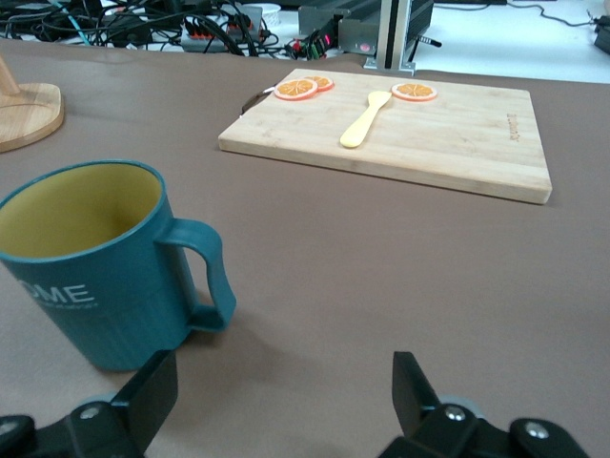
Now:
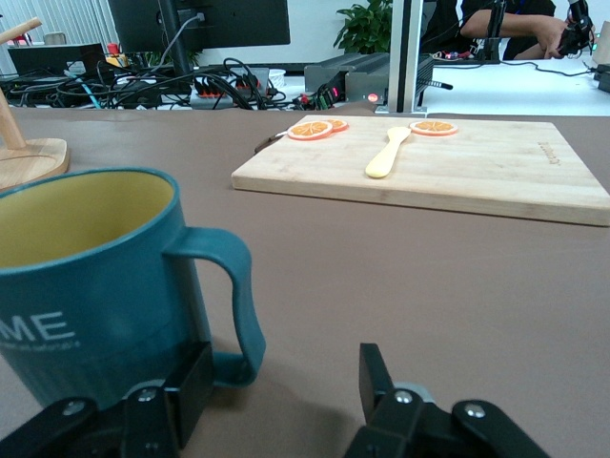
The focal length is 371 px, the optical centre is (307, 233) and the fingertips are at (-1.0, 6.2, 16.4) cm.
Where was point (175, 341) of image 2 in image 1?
[166, 298]
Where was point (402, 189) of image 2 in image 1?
[370, 160]
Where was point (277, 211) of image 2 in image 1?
[258, 175]
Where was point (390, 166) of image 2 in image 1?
[363, 136]
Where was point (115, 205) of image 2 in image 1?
[113, 192]
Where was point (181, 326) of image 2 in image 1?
[170, 289]
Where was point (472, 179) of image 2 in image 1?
[435, 153]
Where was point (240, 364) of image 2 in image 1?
[216, 316]
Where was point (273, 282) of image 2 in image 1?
[249, 244]
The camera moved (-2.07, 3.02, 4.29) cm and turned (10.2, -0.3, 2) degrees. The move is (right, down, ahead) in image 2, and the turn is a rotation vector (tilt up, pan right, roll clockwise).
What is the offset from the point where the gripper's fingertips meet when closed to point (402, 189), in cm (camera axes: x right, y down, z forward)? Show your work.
Match in image 1: (370, 160)
Lens distortion: small
With the camera's turn undone = (370, 160) rotated by (-10.2, 0.3, -2) degrees = (369, 225)
Disparity in y = 225 − 189 = 36 px
Pixels from centre = 225 − 233 = -8 px
Depth = (focal length × move down − pixels from centre × move ahead) / disparity = (371 × 3.02 − (-8) × 4.29) / 36 = (1120.42 − (-34.32)) / 36 = 1154.74 / 36 = 32.1 cm
Right of the camera = (x − centre x) × depth / focal length = (402 − 307) × 32.1 / 371 = 8.2 cm
Down from the camera = (y − centre y) × depth / focal length = (189 − 233) × 32.1 / 371 = -3.8 cm
From the fingertips = (right, down, depth) − fingertips = (8.2, -3.8, 32.1) − (-1.0, 6.2, 16.4) = (9.2, -10.0, 15.7) cm
If I closed now, would that point be between the fingertips? no
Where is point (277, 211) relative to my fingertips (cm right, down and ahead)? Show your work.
Match in image 1: (258, 175)
Lens distortion: small
With the camera's turn undone = (258, 175) rotated by (-10.2, 0.3, -2) degrees = (260, 243)
Disparity in y = 243 − 211 = 32 px
Pixels from centre = 243 − 233 = 10 px
Depth = (focal length × move down − pixels from centre × move ahead) / disparity = (371 × 3.02 − 10 × 4.29) / 32 = (1120.42 − 42.9) / 32 = 1077.52 / 32 = 33.7 cm
Right of the camera = (x − centre x) × depth / focal length = (277 − 307) × 33.7 / 371 = -2.7 cm
Down from the camera = (y − centre y) × depth / focal length = (211 − 233) × 33.7 / 371 = -2.0 cm
From the fingertips = (right, down, depth) − fingertips = (-2.7, -2.0, 33.7) − (-1.0, 6.2, 16.4) = (-1.7, -8.2, 17.3) cm
If I closed now, would that point be between the fingertips? no
